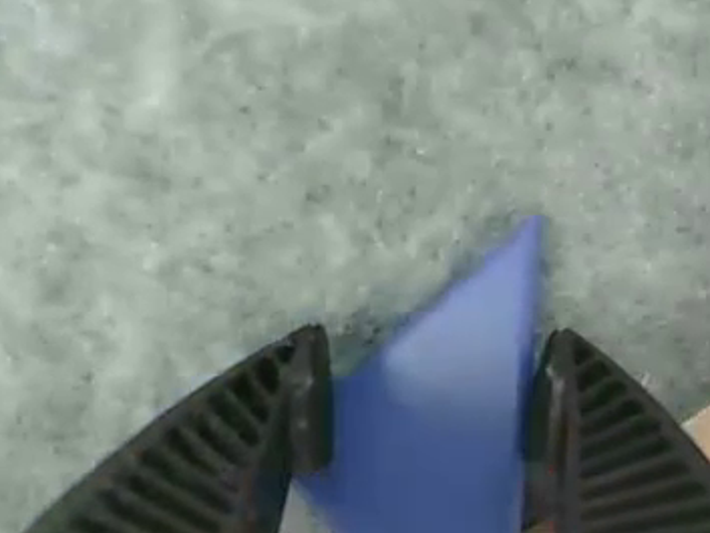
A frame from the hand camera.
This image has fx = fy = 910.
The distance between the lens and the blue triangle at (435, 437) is 0.13 m.
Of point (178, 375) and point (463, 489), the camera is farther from point (178, 375).
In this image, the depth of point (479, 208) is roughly 0.14 m.
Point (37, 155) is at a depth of 0.14 m.
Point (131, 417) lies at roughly 0.15 m from the camera.
